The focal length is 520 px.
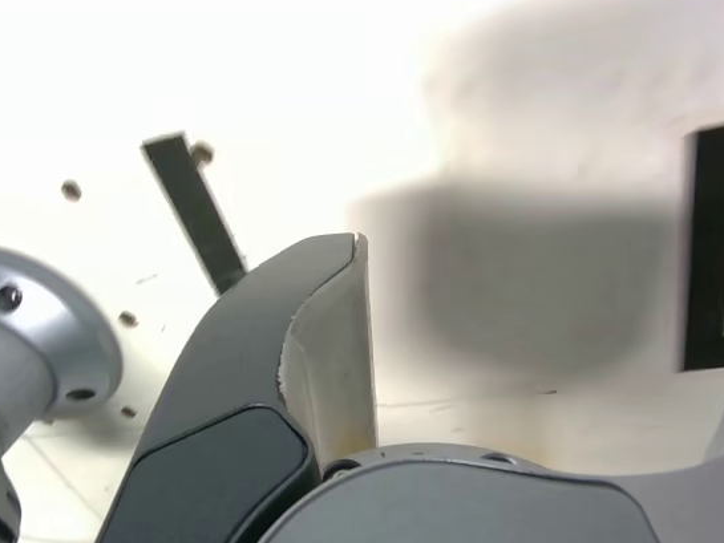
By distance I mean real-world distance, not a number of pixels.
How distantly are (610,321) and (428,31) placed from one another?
135mm

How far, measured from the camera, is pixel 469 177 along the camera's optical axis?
19.0 cm

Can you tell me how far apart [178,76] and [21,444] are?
272 mm

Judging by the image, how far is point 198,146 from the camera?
0.654 feet

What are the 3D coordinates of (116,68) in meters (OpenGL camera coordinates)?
(-0.089, 0.073, -0.188)

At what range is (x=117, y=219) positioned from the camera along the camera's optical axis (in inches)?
8.75

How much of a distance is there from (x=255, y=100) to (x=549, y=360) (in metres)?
0.163

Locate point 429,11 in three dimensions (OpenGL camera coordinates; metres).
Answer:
(0.021, 0.081, -0.164)

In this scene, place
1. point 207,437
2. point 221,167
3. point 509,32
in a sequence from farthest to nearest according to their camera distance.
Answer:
1. point 221,167
2. point 509,32
3. point 207,437

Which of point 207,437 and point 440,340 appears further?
point 440,340

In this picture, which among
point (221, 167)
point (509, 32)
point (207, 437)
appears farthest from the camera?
point (221, 167)

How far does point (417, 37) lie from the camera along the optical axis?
0.552ft

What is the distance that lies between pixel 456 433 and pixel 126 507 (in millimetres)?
219

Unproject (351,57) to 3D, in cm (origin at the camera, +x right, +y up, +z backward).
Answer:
(-0.4, 7.1, -17.5)

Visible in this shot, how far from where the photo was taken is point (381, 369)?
0.245m

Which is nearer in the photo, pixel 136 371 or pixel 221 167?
pixel 221 167

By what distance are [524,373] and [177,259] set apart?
164 mm

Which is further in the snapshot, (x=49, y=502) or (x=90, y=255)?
(x=49, y=502)

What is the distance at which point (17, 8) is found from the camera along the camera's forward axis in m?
0.182

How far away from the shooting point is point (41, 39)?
0.186 m

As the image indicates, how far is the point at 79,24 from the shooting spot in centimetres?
18.2

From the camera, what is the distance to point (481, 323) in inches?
8.77

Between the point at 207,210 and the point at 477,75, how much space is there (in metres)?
0.116
